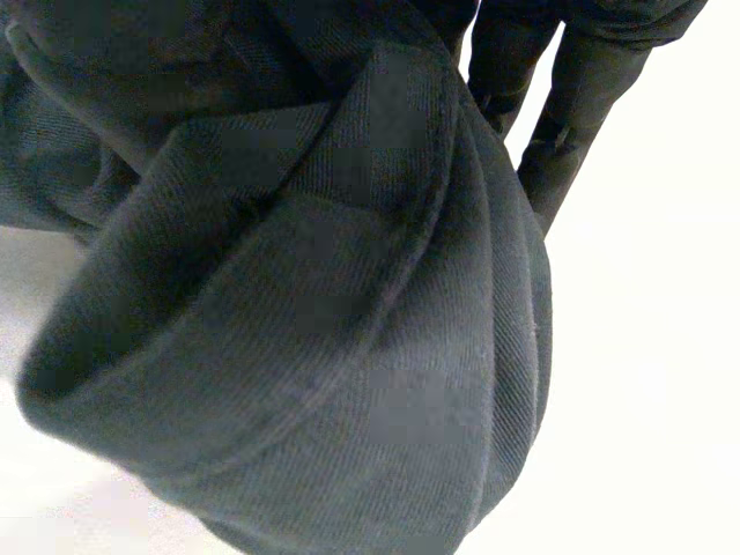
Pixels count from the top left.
Question: Depth of the surface at column 735, row 180 from the viewer in inches? Return JSON.
Answer: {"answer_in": 20}

Question: Give me the depth of the surface at column 710, row 323. (in inches) Return JSON.
Answer: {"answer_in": 19}

Question: Can you tell how far the surface at column 638, row 524 is from the camera in inches? Return JSON.
Answer: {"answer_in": 19}

Question: I'm checking: the surface at column 708, row 141 further than 9.9 inches from the camera? Return JSON.
Answer: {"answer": true}

Question: So how far away from us is the surface at column 602, row 332 in this picture in inches? Return JSON.
Answer: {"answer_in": 21}

Question: Checking: how far is the surface at column 697, row 306 from my camera right now in inches? Return JSON.
Answer: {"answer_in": 19}

